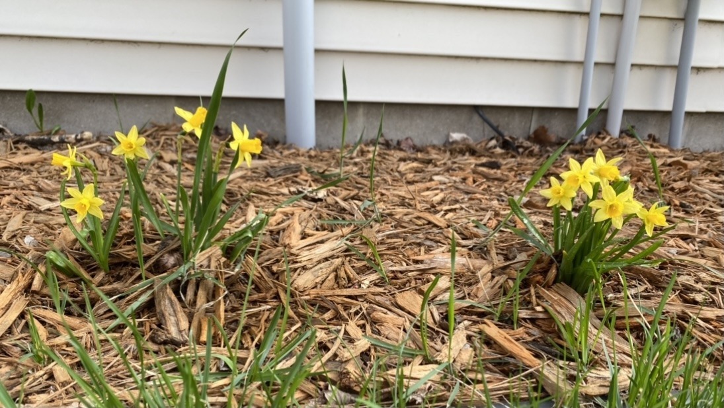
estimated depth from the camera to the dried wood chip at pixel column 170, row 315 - 0.845 m
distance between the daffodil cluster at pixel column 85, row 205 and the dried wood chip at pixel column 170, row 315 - 0.170 m
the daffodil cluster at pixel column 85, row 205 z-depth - 0.837 m
